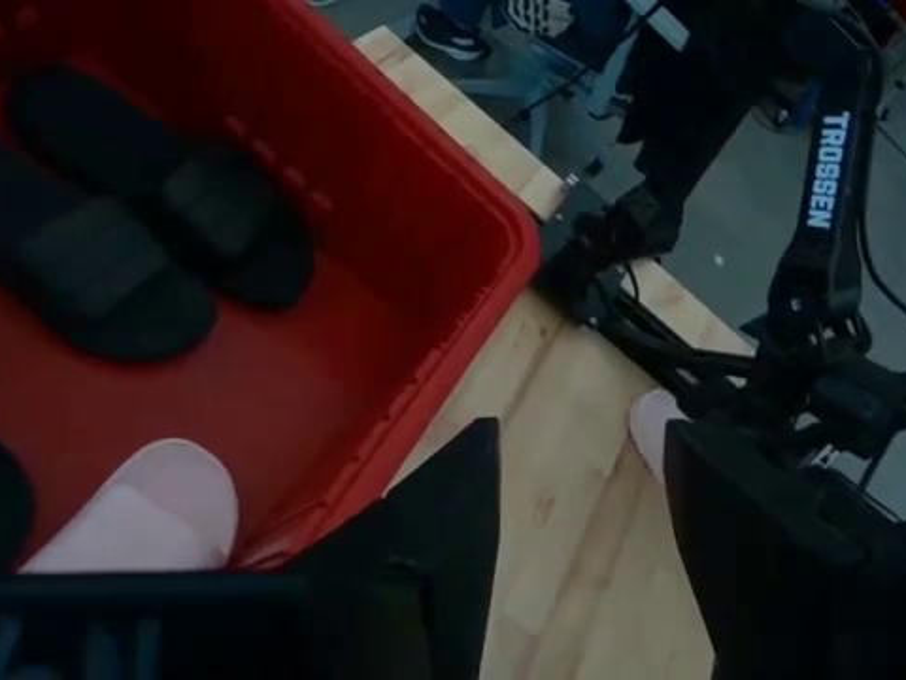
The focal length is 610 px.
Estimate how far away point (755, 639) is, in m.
0.073
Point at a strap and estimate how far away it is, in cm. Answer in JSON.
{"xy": [91, 255], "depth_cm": 43.7}
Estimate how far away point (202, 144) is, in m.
0.533
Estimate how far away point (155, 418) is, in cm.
46.6
